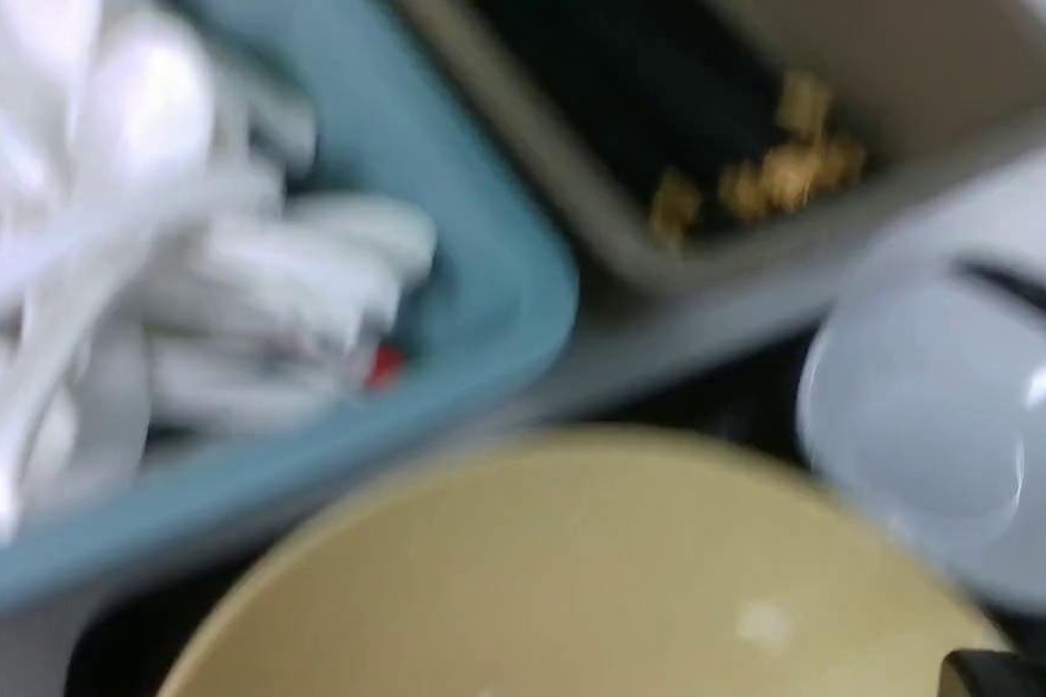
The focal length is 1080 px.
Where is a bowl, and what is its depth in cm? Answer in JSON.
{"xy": [583, 653], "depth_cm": 30.5}
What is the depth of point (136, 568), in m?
0.288
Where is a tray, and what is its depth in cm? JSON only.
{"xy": [488, 321], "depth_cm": 27.4}
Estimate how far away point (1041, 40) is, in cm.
38.6
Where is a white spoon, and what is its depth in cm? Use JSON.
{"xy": [142, 141], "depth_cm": 25.9}
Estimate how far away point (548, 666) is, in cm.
30.2
